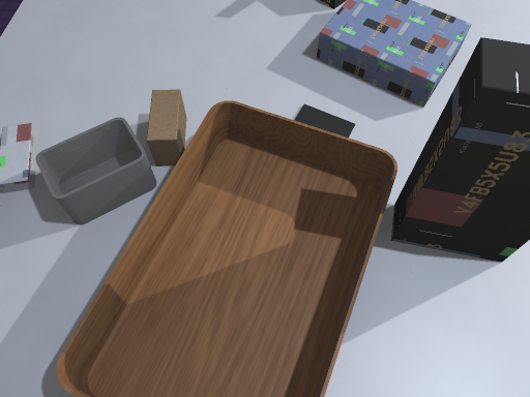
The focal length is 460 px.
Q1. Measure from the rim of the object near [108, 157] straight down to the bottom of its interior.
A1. Roughly 5.4cm

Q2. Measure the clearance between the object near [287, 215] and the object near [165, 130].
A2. Roughly 2.1cm

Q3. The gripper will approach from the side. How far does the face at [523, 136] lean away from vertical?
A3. Roughly 0°

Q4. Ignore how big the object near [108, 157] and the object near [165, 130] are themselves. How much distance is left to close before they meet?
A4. Roughly 0.8cm

